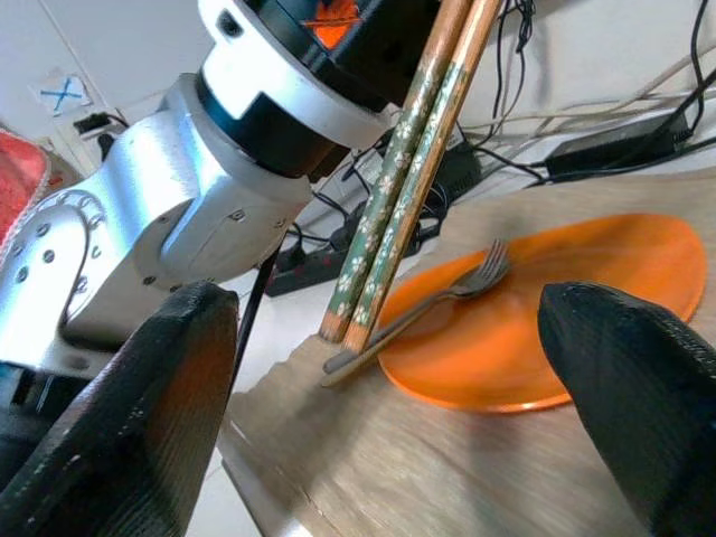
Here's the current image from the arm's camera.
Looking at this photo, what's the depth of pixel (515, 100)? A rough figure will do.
63 centimetres
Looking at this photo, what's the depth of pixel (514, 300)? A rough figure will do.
34 centimetres
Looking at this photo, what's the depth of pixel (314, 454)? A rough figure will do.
29 centimetres
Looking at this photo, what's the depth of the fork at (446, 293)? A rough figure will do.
39 centimetres
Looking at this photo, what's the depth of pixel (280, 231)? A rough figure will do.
17 centimetres
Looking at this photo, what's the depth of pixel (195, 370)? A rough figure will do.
7 centimetres
